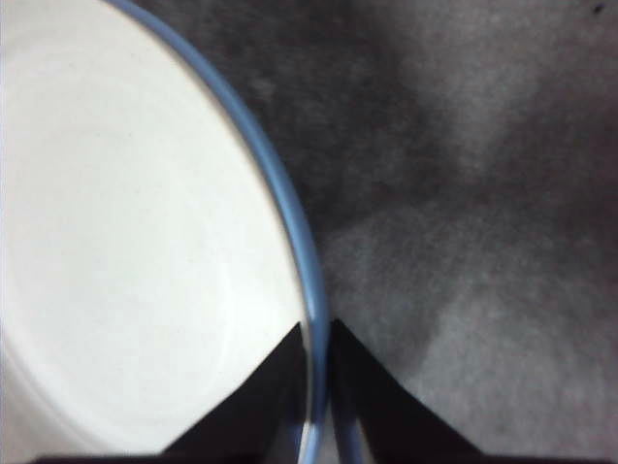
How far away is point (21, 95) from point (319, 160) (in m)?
0.115

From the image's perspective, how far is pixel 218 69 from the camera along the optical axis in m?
0.162

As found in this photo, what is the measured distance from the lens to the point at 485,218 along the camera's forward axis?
125 mm

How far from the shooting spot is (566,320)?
0.392 feet

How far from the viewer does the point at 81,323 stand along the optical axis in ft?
0.628

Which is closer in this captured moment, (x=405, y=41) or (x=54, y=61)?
(x=405, y=41)

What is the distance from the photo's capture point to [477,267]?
0.129m

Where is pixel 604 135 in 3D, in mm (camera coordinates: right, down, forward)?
(73, -24, 106)

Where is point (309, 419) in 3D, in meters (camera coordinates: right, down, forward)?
(0.000, 0.046, 0.107)

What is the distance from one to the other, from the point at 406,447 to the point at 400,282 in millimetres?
79

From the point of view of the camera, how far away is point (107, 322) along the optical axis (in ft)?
0.603

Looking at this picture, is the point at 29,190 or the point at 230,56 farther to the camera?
the point at 29,190

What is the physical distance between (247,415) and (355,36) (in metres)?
0.111

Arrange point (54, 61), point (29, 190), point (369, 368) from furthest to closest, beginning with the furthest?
point (29, 190), point (54, 61), point (369, 368)

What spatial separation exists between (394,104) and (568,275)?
0.224 feet

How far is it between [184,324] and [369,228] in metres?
0.077

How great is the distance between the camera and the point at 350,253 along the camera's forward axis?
5.93 inches

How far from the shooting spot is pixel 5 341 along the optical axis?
21.5 centimetres

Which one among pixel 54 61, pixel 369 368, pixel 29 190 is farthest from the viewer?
pixel 29 190

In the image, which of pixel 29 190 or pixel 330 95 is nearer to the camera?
pixel 330 95

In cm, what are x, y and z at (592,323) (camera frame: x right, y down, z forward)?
(7.6, 2.5, 11.6)

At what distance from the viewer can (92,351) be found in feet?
0.631
